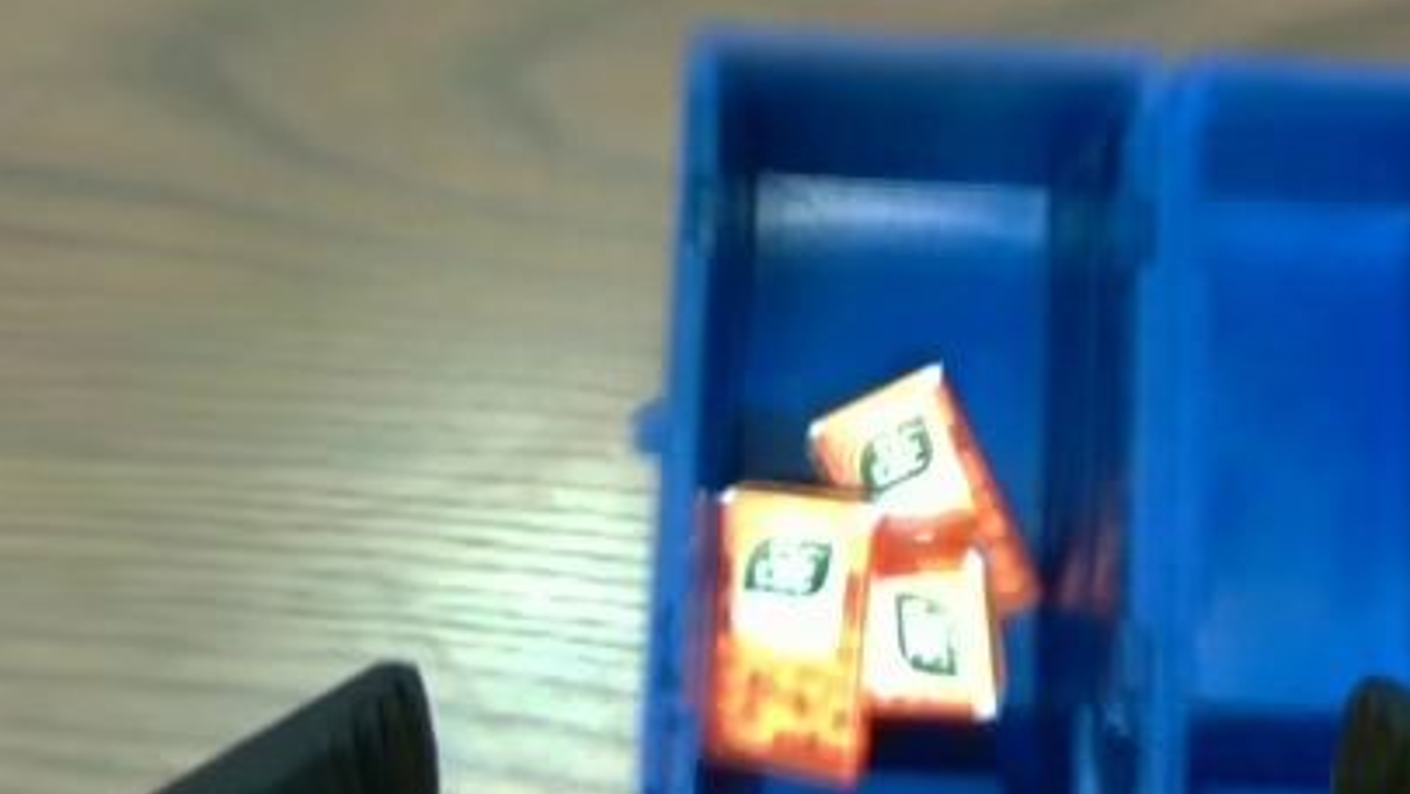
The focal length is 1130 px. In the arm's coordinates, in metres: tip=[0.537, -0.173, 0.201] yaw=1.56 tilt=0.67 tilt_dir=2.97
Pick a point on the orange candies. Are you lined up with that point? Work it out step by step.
Orange candies: pixel (886, 614)
Going straight down, the gripper lands at: (816, 627)
Offset right in the picture ≈ 0.016 m
Offset up in the picture ≈ 0.002 m
Picture right, in the arm's axes = (cos(yaw), sin(yaw)) = (cos(1.56), sin(1.56)) = (0.011, 1.000)
Picture up, in the arm's axes = (-sin(yaw), cos(yaw)) = (-1.000, 0.011)
Move = offset right × picture right + offset up × picture up = 0.016 × (0.011, 1.000) + 0.002 × (-1.000, 0.011) = (-0.002, 0.016) m
Target = tip + move = (0.537, -0.173) + (-0.002, 0.016) = (0.535, -0.157) m
Distance to move = √((-0.002)² + 0.016²) = 0.016 m
Lined up (within 0.02 m)? 0.016 < 0.02, so yes
